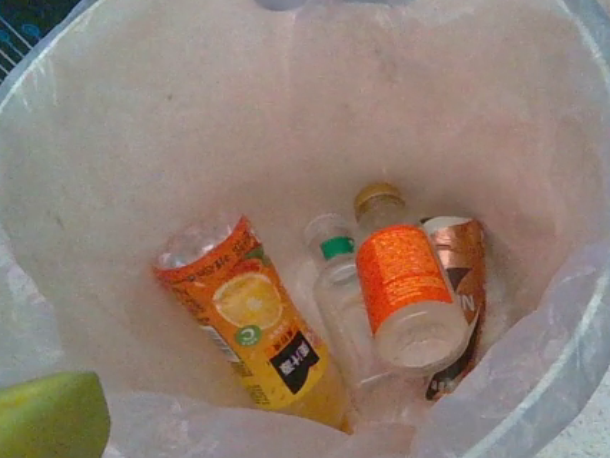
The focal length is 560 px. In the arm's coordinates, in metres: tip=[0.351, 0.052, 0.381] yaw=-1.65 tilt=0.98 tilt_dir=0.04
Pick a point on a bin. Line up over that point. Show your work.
Bin: at (128, 99)
Where the gripper would land: (427, 441)
Gap right in the picture ≈ -0.152 m
Gap up in the picture ≈ 0.171 m
Picture right, in the arm's axes = (cos(yaw), sin(yaw)) = (cos(-1.65), sin(-1.65)) = (-0.079, -0.997)
Picture up, in the arm's axes = (-sin(yaw), cos(yaw)) = (0.997, -0.079)
Move = gap right × picture right + gap up × picture up = -0.152 × (-0.079, -0.997) + 0.171 × (0.997, -0.079) = (0.182, 0.138) m
New position = tip + move = (0.351, 0.052) + (0.182, 0.138) = (0.533, 0.190) m
Distance to move = √(0.182² + 0.138²) = 0.228 m
Lined up before the move (within 0.02 m)? 0.228 ≥ 0.02, so no
